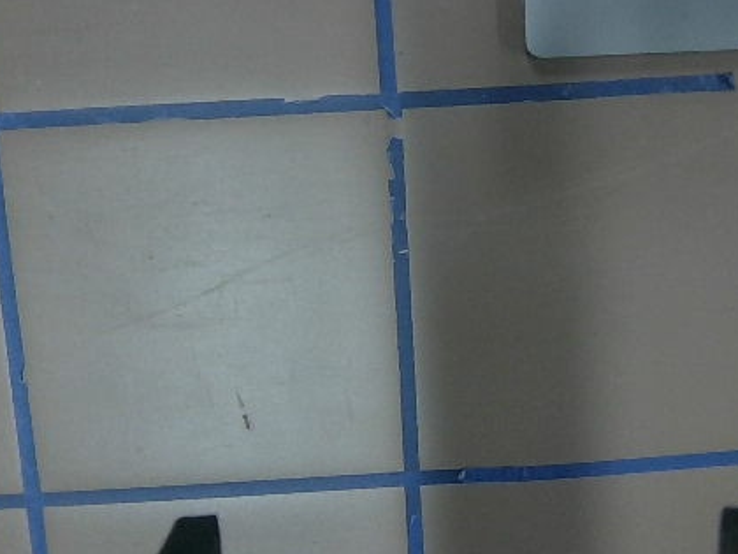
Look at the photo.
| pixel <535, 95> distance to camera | 48.0 cm |
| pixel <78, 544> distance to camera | 54.4 cm |
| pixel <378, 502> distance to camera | 53.5 cm |
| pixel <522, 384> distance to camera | 51.8 cm |
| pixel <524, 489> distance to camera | 53.2 cm |
